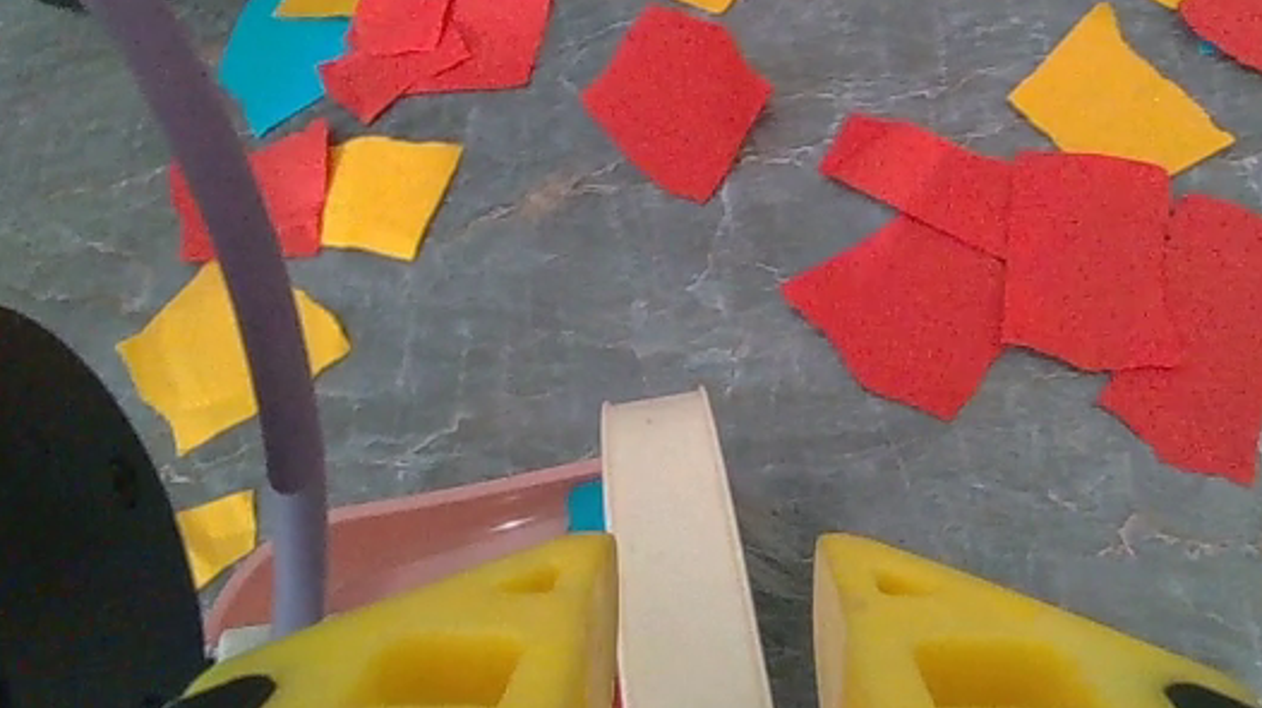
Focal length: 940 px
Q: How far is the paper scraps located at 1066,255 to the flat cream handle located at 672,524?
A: 14.2 cm.
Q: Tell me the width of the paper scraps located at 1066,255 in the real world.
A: 4.0 cm.
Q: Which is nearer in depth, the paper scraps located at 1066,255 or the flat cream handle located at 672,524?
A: The flat cream handle.
